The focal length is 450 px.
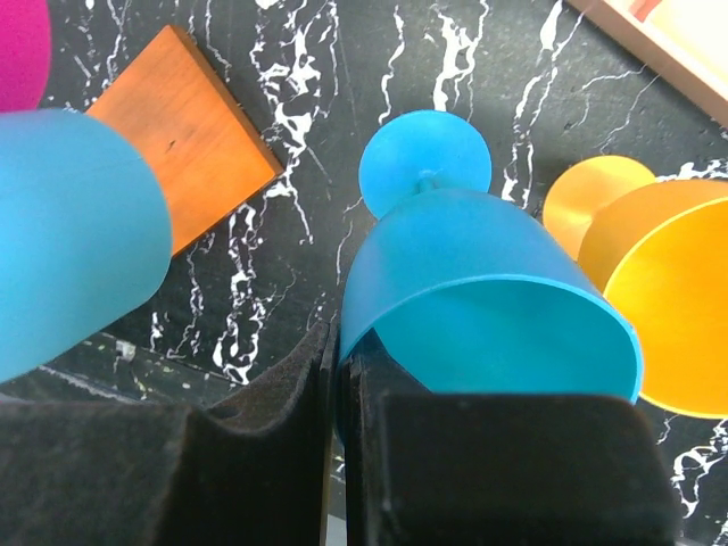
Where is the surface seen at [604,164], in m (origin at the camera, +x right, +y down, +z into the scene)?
(0.155, -0.073, 0.287)

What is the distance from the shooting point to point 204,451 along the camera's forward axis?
4.0cm

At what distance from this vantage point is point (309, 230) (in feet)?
1.134

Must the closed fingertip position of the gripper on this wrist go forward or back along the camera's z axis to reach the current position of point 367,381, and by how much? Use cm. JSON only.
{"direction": "back", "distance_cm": 6.1}

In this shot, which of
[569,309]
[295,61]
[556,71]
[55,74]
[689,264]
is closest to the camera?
[569,309]

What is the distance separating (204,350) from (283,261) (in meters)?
0.126

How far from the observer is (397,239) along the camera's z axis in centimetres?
13.7

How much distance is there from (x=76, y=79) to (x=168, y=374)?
266mm

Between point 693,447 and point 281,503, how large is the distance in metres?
0.403

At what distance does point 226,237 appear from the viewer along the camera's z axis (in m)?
0.362

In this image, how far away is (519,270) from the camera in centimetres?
10.6

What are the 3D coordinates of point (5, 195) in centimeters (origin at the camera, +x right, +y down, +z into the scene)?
(-9.3, -2.1, 11.4)

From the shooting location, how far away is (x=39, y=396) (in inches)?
18.90

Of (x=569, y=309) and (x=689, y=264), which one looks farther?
(x=689, y=264)

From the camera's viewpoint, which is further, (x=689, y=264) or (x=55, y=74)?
(x=55, y=74)

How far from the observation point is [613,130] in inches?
11.01

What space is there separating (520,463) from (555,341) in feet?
0.442

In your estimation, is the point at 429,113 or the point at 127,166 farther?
the point at 429,113

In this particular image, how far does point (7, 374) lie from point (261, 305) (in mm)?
257

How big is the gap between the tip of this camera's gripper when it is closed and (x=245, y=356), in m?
0.278

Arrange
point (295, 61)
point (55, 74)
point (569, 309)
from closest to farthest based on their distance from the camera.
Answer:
point (569, 309) < point (295, 61) < point (55, 74)

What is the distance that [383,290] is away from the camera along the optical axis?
0.117 metres

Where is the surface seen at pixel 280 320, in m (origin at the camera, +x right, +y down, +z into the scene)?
(-0.072, 0.036, 0.381)

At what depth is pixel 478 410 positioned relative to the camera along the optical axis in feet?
0.109

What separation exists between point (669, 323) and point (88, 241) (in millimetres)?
238

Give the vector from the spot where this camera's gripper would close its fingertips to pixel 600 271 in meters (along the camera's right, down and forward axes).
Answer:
(0.096, -0.019, 0.016)

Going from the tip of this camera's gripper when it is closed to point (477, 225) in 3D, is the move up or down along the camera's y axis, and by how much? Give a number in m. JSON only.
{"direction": "up", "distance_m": 0.032}
